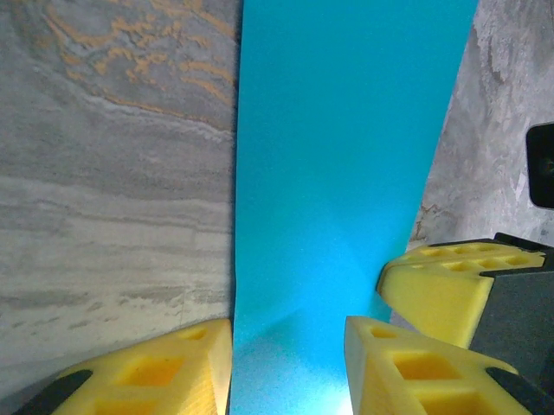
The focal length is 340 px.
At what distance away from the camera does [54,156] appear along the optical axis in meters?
0.052

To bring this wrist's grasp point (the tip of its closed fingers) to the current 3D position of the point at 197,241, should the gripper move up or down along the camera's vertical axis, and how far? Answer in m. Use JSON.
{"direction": "up", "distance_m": 0.027}

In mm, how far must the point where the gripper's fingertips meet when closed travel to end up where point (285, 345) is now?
23

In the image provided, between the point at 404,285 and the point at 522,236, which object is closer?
the point at 404,285

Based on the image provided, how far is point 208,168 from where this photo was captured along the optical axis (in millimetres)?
72

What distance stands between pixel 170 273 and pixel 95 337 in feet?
0.061

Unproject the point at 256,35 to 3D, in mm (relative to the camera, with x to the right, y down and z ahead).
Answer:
(-5, -35, 70)

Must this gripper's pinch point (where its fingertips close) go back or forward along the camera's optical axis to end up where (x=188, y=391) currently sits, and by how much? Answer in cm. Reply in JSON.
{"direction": "back", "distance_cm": 3.5}

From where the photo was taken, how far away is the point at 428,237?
174 mm

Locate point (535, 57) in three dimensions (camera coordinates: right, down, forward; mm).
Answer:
(151, -90, 200)

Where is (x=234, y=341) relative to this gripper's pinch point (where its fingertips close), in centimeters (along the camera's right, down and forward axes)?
(-1.5, 0.3, 0.2)

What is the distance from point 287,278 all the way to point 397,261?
65mm

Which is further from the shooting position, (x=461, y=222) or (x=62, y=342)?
(x=461, y=222)

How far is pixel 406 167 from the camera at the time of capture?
0.131 metres

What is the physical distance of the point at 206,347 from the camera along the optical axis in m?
0.073

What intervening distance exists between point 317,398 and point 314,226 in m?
0.083

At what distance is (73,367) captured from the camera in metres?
0.066

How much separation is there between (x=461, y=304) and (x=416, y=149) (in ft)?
0.198

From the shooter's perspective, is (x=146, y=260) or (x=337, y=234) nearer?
(x=146, y=260)

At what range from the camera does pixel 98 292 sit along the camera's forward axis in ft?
0.212

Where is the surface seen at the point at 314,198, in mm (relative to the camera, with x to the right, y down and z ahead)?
(10, -3, 100)

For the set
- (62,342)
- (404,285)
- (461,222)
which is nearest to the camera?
(62,342)

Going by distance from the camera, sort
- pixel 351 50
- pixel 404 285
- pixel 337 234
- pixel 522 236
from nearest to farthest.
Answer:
pixel 351 50
pixel 337 234
pixel 404 285
pixel 522 236

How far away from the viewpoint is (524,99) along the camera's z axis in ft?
0.699

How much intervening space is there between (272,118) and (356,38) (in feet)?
0.112

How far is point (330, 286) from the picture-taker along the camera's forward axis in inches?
4.77

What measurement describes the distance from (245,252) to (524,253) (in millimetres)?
127
